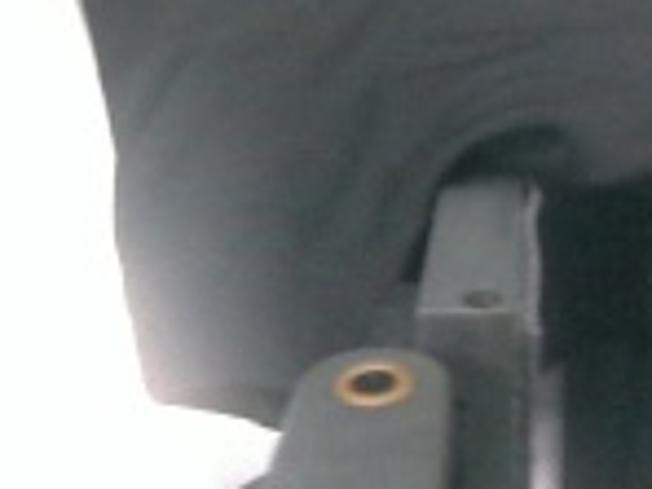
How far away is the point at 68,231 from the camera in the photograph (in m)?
0.186

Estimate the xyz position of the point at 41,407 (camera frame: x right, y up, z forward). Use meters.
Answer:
(-0.044, -0.026, 0.168)

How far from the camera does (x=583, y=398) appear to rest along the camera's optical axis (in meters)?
0.112

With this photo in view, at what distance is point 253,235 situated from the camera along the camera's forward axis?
0.127 m

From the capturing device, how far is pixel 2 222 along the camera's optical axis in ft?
0.625

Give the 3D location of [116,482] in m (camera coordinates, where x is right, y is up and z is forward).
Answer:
(-0.030, -0.035, 0.157)

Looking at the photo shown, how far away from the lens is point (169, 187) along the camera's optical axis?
13.7cm

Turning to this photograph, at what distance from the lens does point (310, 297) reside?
0.392ft

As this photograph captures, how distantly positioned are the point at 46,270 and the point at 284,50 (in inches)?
2.83

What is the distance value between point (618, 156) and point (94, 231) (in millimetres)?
110

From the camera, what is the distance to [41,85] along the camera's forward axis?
0.207m

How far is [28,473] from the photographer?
163 mm

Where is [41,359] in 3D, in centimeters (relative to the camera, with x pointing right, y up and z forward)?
(-4.5, -1.8, 17.3)

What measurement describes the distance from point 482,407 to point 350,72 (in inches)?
2.52

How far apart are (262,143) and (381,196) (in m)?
0.021

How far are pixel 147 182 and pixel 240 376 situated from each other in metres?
0.032

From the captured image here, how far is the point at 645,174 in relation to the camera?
10.1 centimetres

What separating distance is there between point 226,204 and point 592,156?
0.050 metres
